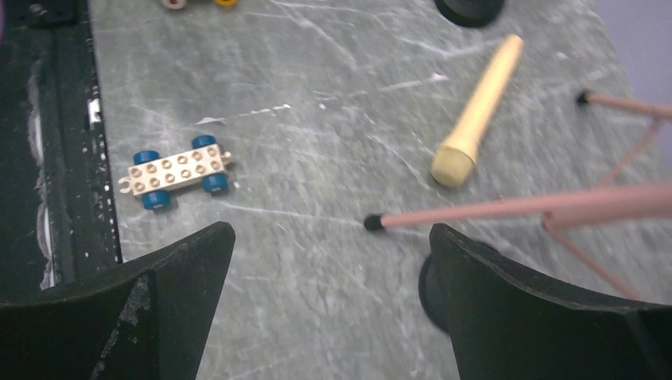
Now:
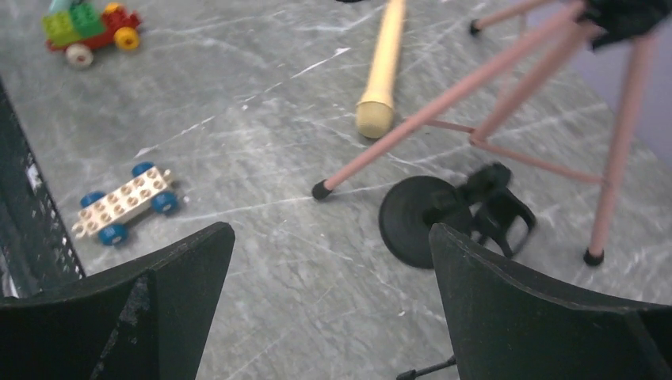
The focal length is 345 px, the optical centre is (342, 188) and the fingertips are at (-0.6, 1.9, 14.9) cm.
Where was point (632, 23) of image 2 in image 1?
out of view
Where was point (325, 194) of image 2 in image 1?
[377, 227]
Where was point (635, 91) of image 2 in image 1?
out of view
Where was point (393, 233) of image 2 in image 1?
[432, 290]
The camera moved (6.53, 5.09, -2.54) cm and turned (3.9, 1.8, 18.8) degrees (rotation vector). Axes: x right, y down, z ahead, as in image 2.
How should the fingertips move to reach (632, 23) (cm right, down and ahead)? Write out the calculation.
In image 1: out of view, so can't triangulate
Depth ≈ 20.6 cm
Right of the camera ≈ 17.6 cm
Down from the camera ≈ -10.0 cm
Offset = (right, down, depth) − fingertips = (17.6, -10.0, 20.6) − (-0.6, 1.9, 14.9) = (18.2, -11.9, 5.7) cm
If I closed now, would that point be between the fingertips? no
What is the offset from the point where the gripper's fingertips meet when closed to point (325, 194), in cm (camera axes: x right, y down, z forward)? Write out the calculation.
In image 1: (377, 227)
Lens distortion: small
Corrected for the turn = (377, 227) rotated by (-3.9, -1.8, -18.8) degrees = (381, 239)
Parallax in x = 381 − 325 = 56 px
Pixels from centre = 381 − 342 = 39 px
Depth = (focal length × move right − pixels from centre × move ahead) / parallax = (345 × 6.53 − 39 × (-2.54)) / 56 = (2252.85 − (-99.06)) / 56 = 2351.91 / 56 = 42.0 cm
Right of the camera = (x − centre x) × depth / focal length = (325 − 342) × 42.0 / 345 = -2.1 cm
Down from the camera = (y − centre y) × depth / focal length = (194 − 188) × 42.0 / 345 = 0.7 cm
Offset = (right, down, depth) − fingertips = (-2.1, 0.7, 42.0) − (-0.6, 1.9, 14.9) = (-1.5, -1.2, 27.1) cm
If I closed now, would that point be between the fingertips? no
